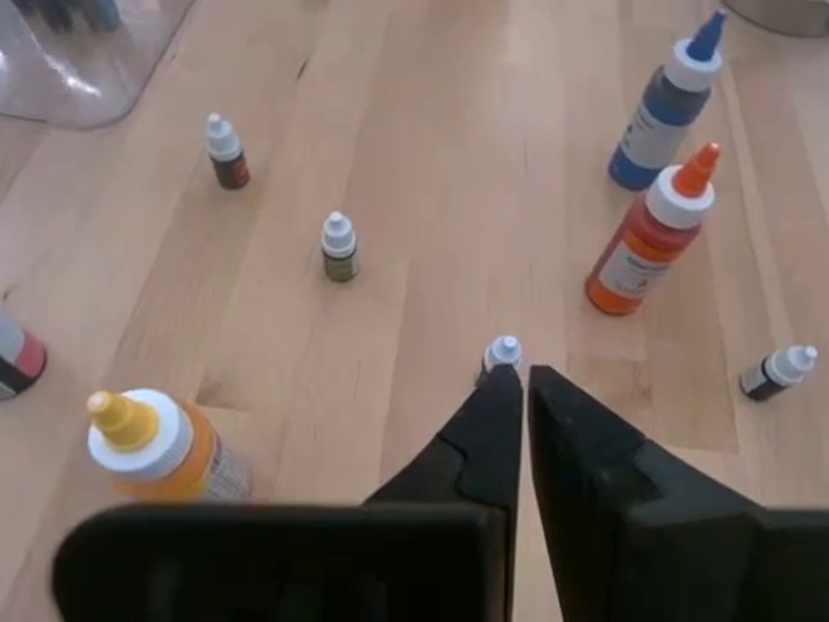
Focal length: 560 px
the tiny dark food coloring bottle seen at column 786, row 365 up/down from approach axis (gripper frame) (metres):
0.072 down
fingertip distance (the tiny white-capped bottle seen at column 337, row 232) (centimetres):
20.1
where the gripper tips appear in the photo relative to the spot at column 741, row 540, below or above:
above
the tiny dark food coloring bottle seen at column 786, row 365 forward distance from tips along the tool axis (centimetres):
16.2
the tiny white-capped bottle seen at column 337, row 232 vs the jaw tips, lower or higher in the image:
higher
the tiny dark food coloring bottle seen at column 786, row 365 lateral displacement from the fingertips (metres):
0.155 to the right
